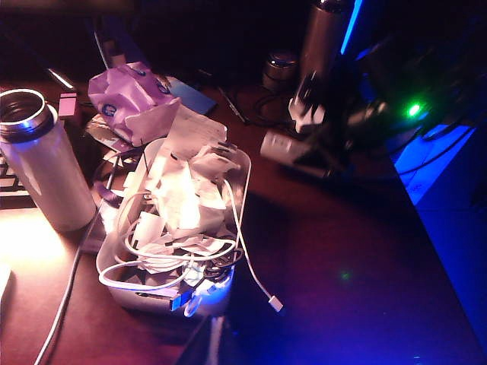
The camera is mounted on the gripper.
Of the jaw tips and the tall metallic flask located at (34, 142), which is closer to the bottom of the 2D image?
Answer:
the jaw tips
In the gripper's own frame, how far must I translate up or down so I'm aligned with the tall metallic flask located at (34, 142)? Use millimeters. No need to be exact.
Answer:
down by 58 millimetres
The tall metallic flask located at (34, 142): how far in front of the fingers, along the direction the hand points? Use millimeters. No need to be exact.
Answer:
268 millimetres
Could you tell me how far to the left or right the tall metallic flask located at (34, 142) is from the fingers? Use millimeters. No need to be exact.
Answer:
left by 216 millimetres
